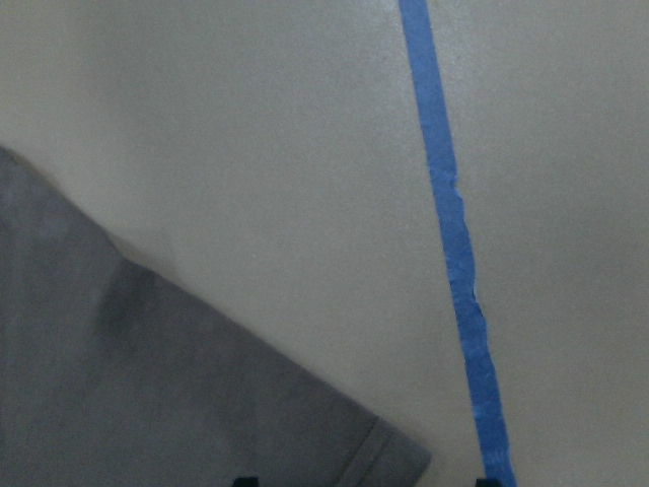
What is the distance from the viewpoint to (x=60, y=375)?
0.620 feet

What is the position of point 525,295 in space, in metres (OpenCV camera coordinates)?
(0.071, 0.019, 0.168)

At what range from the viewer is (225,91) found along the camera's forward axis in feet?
0.62

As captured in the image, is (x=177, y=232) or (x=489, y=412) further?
(x=177, y=232)

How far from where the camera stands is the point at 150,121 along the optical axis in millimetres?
192

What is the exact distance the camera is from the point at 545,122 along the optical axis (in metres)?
0.17

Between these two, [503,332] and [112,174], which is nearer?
[503,332]

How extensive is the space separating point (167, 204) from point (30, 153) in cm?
6.6

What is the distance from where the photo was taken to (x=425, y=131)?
17.6 centimetres

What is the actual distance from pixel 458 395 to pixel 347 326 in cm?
4.7

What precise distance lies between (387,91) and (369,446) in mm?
132

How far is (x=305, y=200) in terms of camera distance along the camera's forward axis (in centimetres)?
18.1

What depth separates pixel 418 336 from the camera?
0.17 meters

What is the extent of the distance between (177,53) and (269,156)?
0.06 meters

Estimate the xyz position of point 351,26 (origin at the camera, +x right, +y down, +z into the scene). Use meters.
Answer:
(0.010, -0.084, 0.183)

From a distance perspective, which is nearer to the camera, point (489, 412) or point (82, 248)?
point (489, 412)

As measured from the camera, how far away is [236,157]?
7.31 inches

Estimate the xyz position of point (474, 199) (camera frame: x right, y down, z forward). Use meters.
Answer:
(0.054, -0.016, 0.172)

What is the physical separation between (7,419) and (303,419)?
11.9cm

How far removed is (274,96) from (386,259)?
3.06 inches

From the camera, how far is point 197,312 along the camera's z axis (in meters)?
0.18
